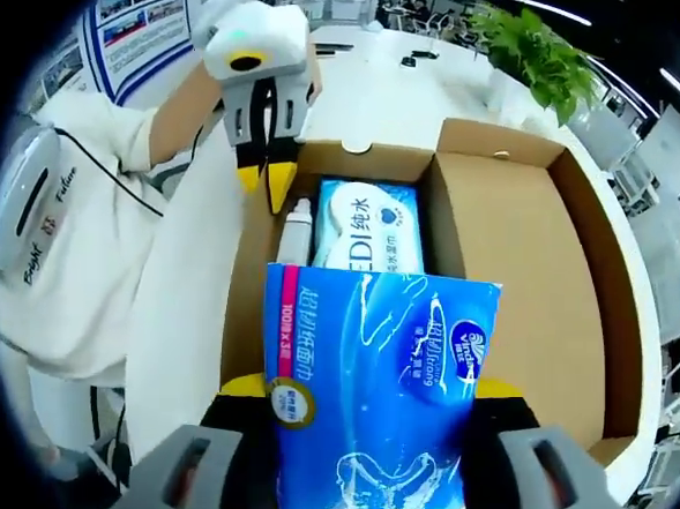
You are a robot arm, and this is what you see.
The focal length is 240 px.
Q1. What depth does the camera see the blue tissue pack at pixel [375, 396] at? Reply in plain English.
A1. About 6.7 centimetres from the camera.

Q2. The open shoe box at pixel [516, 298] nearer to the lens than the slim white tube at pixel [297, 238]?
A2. yes

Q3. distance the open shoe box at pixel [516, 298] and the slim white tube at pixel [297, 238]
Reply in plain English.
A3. I get 19.1 centimetres.

